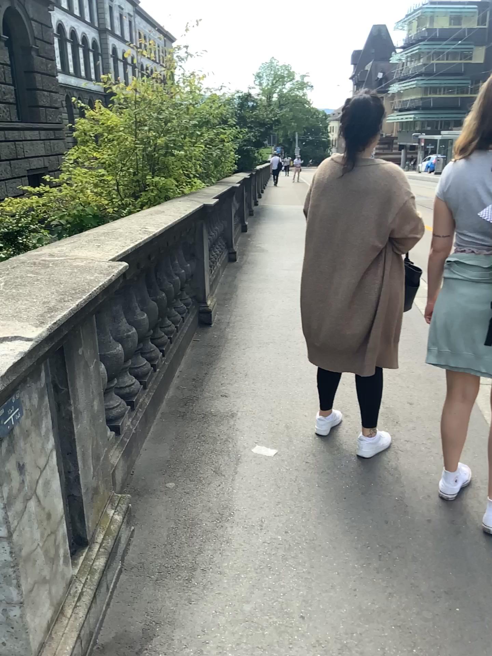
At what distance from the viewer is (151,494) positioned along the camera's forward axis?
7.76ft

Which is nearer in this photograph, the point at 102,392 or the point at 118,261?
the point at 118,261

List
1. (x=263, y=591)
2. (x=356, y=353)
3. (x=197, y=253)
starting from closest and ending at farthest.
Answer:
(x=263, y=591) → (x=356, y=353) → (x=197, y=253)

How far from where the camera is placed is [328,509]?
7.47 feet

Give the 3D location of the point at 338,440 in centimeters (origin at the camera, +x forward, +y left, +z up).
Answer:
(281, -48, -62)

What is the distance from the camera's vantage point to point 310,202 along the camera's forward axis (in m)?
2.52

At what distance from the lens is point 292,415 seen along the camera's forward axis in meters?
3.09

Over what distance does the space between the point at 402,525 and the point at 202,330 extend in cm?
272

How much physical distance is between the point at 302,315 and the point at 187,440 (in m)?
0.89

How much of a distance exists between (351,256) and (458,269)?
0.49 metres

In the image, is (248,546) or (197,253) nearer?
(248,546)

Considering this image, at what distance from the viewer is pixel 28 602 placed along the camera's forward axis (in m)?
1.37

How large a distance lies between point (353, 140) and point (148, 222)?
3.84 feet

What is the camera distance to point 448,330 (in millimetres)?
2082

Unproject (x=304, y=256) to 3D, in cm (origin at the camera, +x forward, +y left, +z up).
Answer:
(254, -28, 30)

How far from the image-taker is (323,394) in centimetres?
271

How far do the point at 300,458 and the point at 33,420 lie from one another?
61.0 inches

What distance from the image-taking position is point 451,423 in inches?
95.6

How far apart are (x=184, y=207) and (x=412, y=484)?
2.49 meters

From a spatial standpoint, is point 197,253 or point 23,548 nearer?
point 23,548

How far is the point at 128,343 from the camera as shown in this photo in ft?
9.47

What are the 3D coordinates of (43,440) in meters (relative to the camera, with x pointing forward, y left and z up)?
(1.46, 0.54, -0.32)

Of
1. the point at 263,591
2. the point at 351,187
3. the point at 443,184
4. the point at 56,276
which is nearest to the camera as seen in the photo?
the point at 56,276
